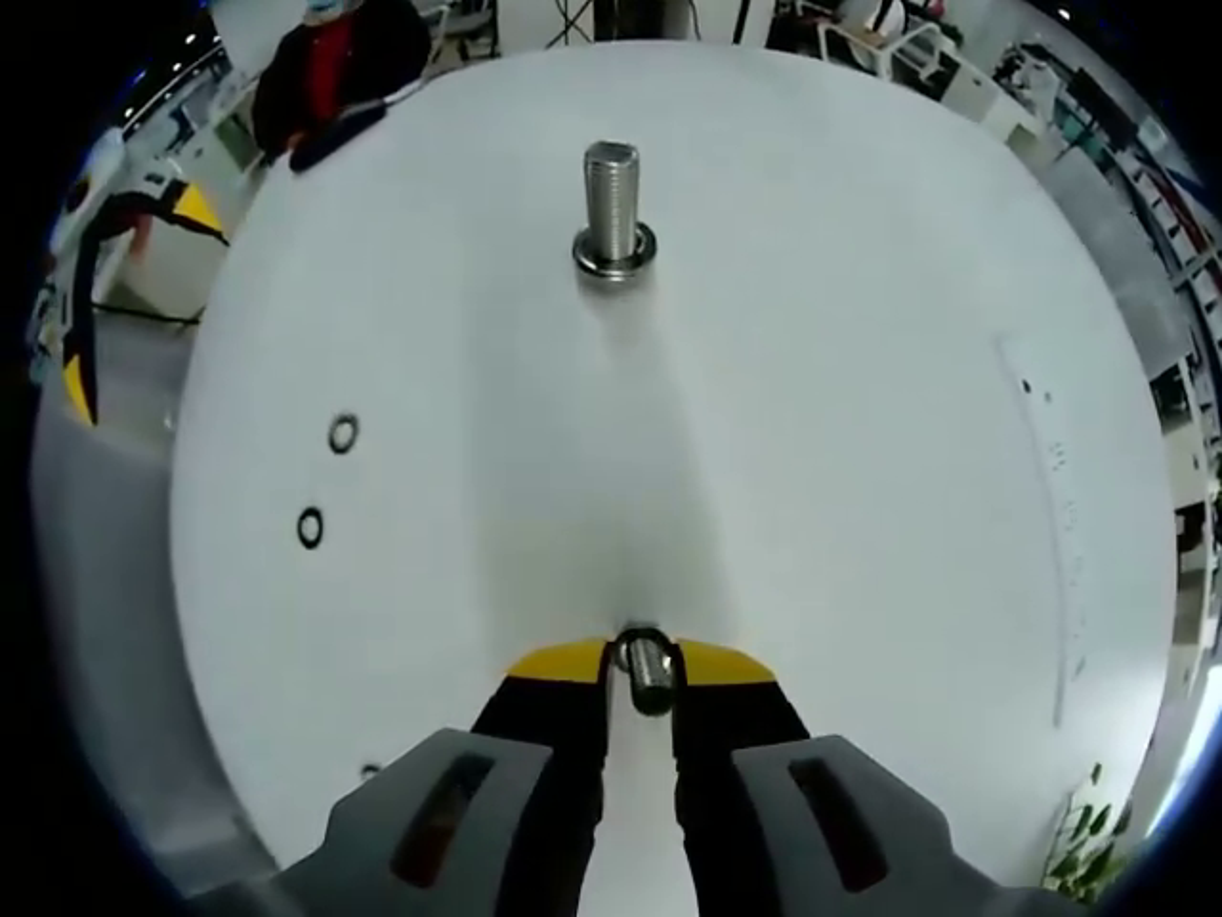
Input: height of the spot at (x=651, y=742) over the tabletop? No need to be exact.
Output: The spot at (x=651, y=742) is 0 millimeters above the tabletop.
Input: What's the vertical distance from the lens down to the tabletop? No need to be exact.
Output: The camera is 146 millimeters above the tabletop.
